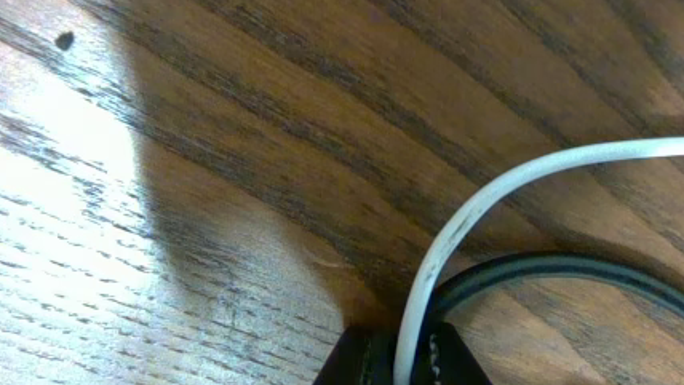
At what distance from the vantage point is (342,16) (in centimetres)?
6.9

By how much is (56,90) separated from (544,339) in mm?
94

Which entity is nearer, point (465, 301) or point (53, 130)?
point (53, 130)

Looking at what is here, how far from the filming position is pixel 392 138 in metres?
0.078

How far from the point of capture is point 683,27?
2.87 inches

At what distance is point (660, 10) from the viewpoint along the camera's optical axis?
0.072 metres

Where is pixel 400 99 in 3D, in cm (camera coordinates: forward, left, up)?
(7.5, -0.9, 1.4)

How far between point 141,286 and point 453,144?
0.180ft

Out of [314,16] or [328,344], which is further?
[328,344]

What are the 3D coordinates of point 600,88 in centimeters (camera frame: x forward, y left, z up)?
(7.7, -4.0, 1.6)

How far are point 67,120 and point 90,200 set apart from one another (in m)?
0.012

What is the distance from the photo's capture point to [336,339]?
9.7cm

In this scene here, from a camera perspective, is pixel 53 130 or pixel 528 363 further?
pixel 528 363

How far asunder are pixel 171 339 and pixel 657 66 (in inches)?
3.62

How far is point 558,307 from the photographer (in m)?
0.098

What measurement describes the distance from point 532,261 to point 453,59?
41mm

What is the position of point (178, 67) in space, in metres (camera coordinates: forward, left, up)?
(0.071, 0.022, 0.017)

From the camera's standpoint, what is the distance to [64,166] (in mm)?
77

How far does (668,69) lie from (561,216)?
0.097 feet

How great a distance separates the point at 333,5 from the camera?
0.068 meters

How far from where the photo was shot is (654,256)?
9.5cm
